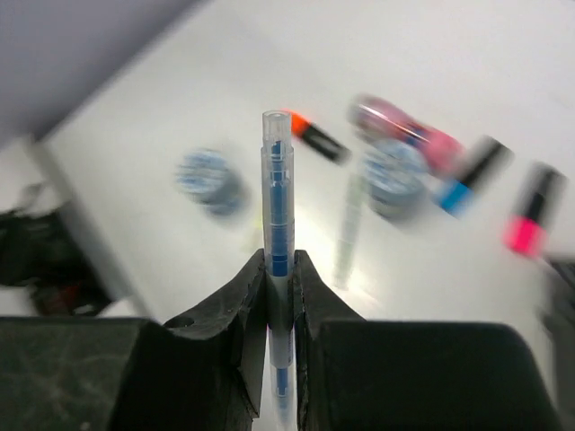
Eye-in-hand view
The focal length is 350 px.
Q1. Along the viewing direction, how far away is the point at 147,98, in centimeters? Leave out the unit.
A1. 58.7

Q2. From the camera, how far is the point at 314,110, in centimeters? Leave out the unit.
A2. 50.3

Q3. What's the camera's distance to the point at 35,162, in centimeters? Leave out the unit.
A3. 58.3

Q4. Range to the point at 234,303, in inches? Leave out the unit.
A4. 3.5

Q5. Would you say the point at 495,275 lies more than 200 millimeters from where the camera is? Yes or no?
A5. Yes.

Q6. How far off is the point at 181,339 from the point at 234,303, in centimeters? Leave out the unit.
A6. 4.7

